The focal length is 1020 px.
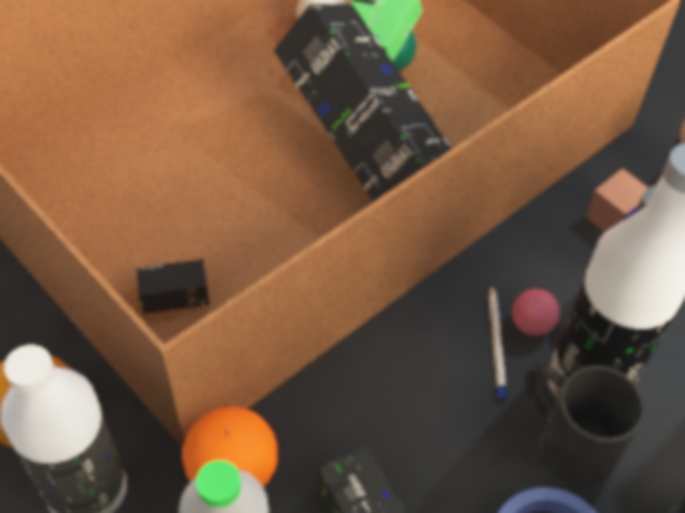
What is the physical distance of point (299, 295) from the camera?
828 mm

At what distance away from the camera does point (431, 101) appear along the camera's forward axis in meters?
1.123

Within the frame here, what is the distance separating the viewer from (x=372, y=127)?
0.974 meters

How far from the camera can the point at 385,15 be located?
108.0cm

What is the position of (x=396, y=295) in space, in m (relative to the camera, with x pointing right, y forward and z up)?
(0.051, 0.967, -0.037)

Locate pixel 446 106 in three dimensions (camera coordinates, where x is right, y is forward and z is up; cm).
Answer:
(11.4, 112.0, 16.3)

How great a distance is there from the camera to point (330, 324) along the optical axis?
0.908 meters

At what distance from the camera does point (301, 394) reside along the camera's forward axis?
91.0cm

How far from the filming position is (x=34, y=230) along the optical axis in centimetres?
85.1

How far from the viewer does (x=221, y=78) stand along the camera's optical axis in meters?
1.135

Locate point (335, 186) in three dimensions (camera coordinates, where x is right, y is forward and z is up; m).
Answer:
(-0.007, 1.049, 0.072)

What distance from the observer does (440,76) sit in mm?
1146
